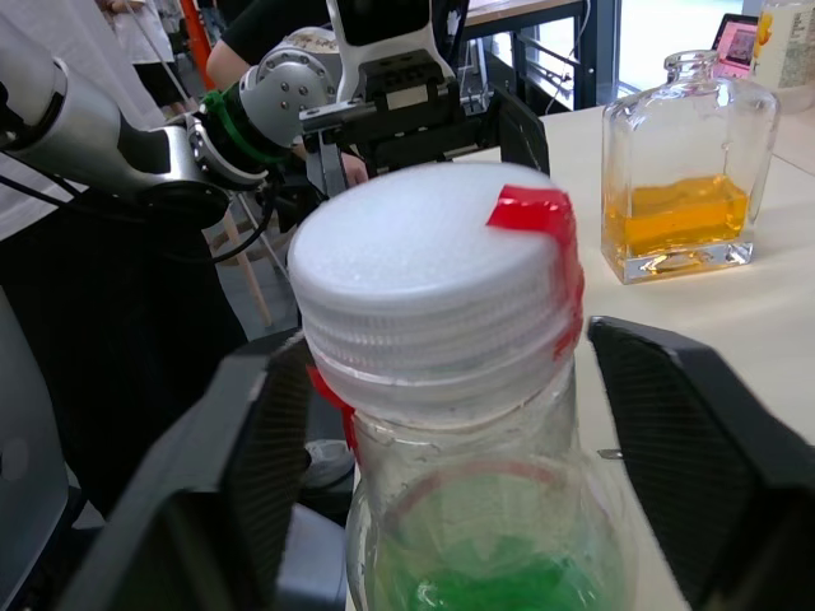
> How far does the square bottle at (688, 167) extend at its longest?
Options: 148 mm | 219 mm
148 mm
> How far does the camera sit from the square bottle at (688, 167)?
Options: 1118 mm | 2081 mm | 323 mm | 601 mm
323 mm
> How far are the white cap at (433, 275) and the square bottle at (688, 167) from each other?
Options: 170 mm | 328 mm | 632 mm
328 mm
